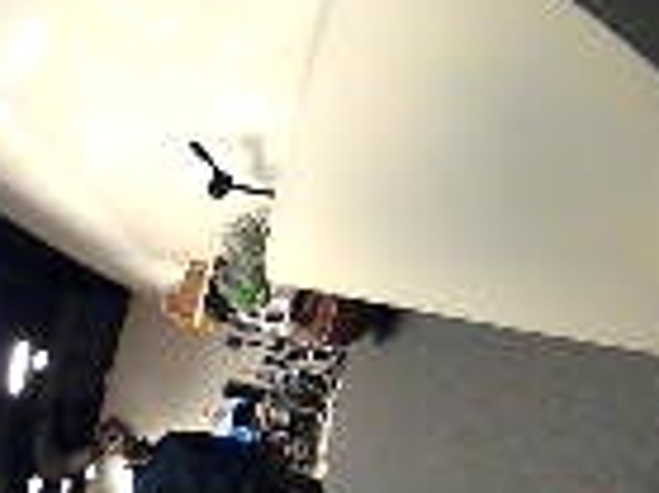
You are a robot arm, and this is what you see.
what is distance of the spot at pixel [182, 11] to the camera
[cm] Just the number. 70.1
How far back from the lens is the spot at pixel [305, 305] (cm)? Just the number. 145.6
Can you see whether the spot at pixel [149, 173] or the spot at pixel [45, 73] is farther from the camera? spot at pixel [149, 173]
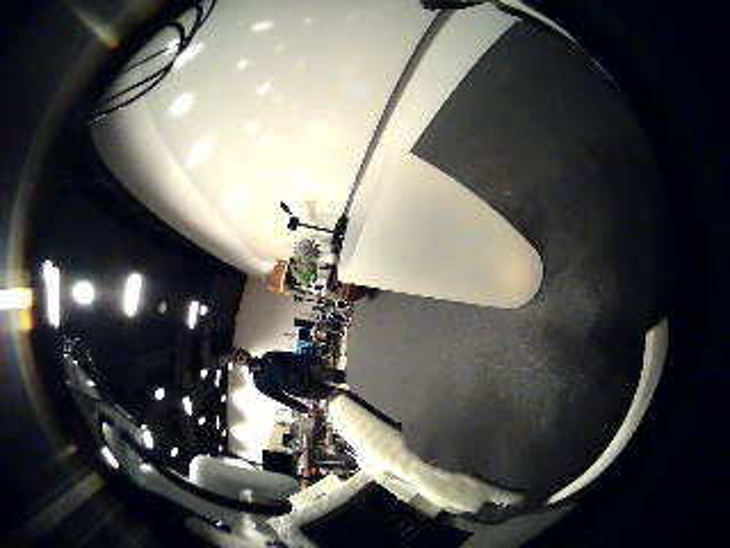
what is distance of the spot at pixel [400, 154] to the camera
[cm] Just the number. 7.0
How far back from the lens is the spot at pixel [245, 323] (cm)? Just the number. 451.5
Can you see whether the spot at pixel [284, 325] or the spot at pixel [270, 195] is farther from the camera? spot at pixel [284, 325]
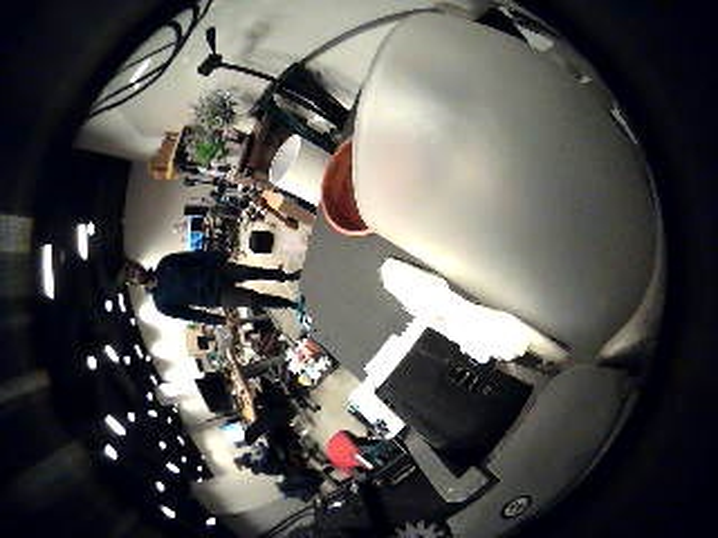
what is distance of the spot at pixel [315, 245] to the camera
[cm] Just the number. 47.0
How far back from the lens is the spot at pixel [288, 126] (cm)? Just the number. 77.6
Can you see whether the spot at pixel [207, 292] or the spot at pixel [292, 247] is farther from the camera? spot at pixel [292, 247]
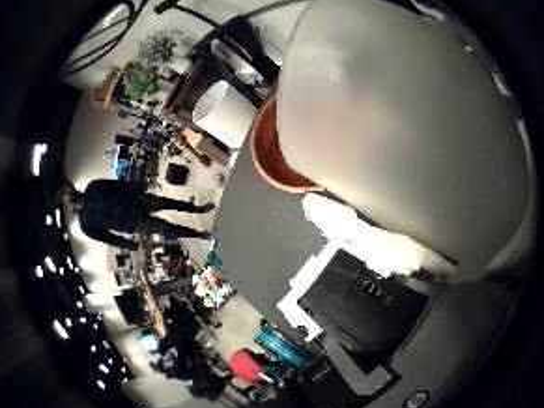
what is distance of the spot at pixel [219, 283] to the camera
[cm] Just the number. 124.1
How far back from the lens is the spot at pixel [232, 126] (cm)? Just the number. 69.7
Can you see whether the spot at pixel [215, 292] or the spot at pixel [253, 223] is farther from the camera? spot at pixel [215, 292]
